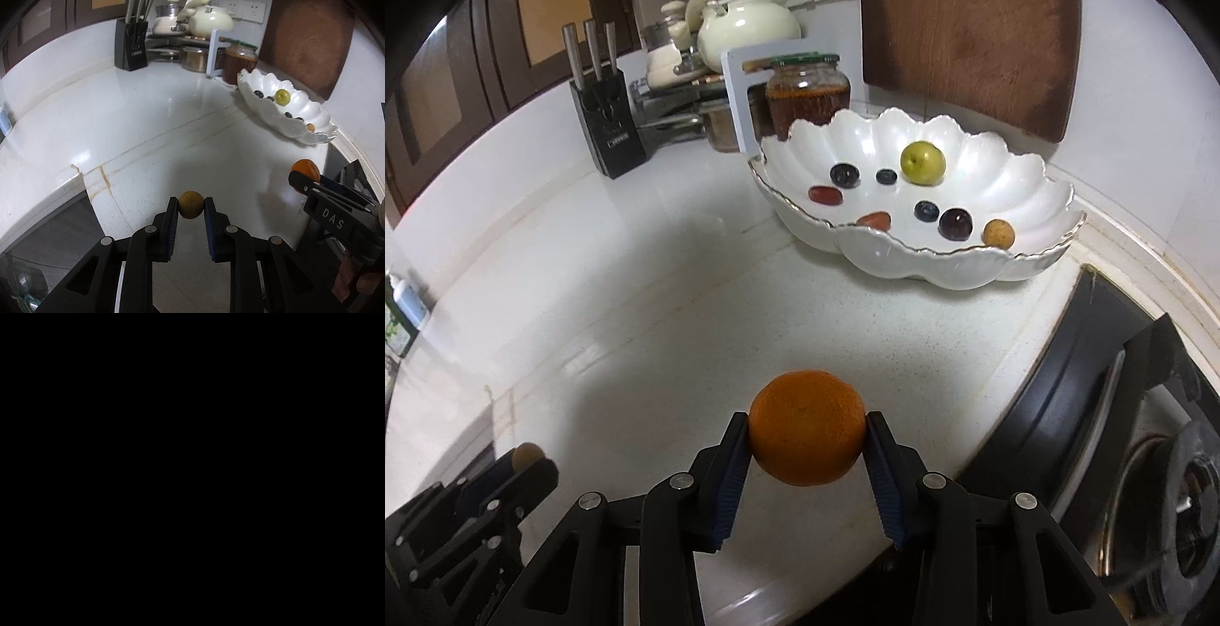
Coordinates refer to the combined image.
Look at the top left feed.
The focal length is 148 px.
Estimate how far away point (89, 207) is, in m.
0.239
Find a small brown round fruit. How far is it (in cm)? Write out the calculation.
Location: (191, 204)
Endpoints: (191, 190), (191, 219)
Apparent size = 219 − 190 = 29 px
Actual size ≈ 2.3 cm
Depth = focal length × actual size ÷ apparent size = 148 × 2.3 ÷ 29 = 11.7 cm
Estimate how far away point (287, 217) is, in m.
0.159
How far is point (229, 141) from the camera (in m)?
0.237
